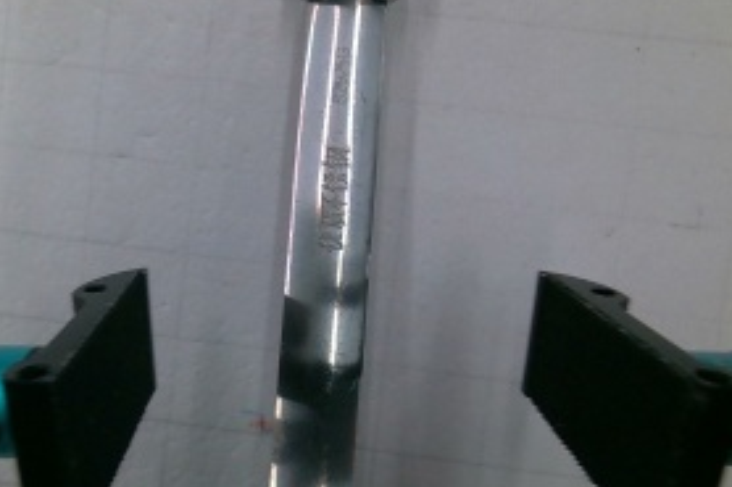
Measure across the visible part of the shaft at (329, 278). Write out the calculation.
Physical size ~ 1.7 cm
Edge pixels: (286, 276), (367, 280)
Apparent size = sqrt((367 - 286)**2 + (280 - 276)**2) = 81 px
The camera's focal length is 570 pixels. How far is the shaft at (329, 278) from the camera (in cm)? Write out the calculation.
Depth = focal length * physical size / apparent size = 570 * 1.7 / 81 = 12.0 cm
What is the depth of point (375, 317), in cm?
13.1
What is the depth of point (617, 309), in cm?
8.1
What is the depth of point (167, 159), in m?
0.132
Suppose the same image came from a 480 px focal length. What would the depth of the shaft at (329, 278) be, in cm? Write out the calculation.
Depth = focal length * physical size / apparent size = 480 * 1.7 / 81 = 10.1 cm
